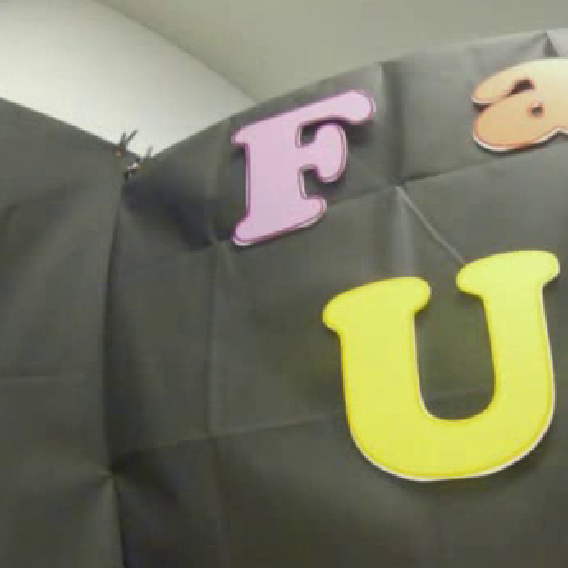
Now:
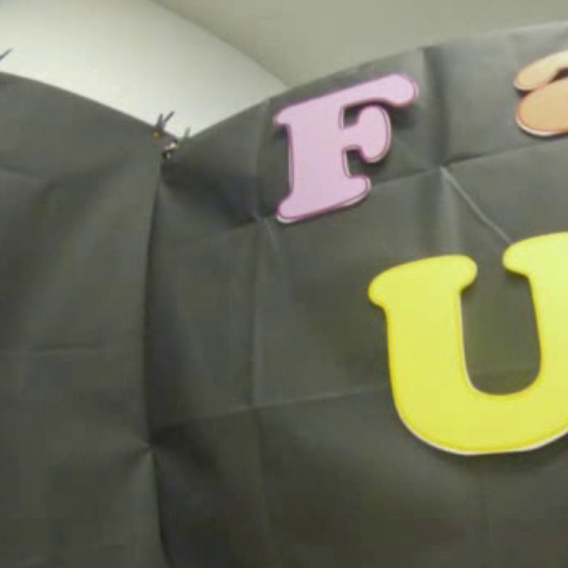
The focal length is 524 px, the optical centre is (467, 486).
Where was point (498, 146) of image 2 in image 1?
[454, 163]
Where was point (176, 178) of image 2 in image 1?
[136, 199]
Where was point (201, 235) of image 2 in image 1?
[159, 259]
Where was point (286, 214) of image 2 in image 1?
[243, 236]
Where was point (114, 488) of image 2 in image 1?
[77, 517]
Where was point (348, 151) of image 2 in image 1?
[305, 171]
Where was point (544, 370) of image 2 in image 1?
[498, 393]
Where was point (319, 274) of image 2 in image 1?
[275, 299]
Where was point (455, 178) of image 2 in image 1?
[410, 197]
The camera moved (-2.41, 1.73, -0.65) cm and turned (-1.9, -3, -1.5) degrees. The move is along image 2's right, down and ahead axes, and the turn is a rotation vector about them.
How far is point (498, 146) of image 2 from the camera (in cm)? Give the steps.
In image 1: (454, 163)
Lens distortion: too large to triangulate
Estimated depth ≈ 82.0 cm
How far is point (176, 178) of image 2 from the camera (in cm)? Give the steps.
In image 1: (136, 199)
Lens distortion: too large to triangulate
Estimated depth ≈ 106.4 cm
